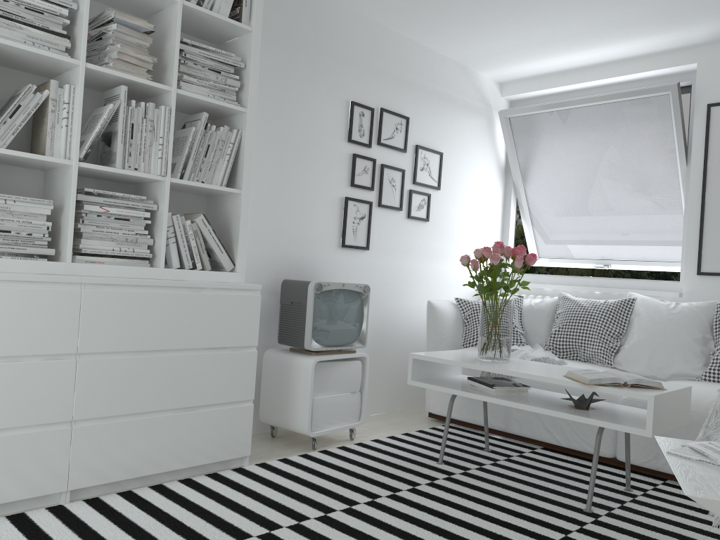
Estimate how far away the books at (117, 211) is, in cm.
256.8
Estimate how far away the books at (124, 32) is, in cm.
259.3
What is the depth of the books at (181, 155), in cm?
277.6
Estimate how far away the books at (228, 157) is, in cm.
293.4
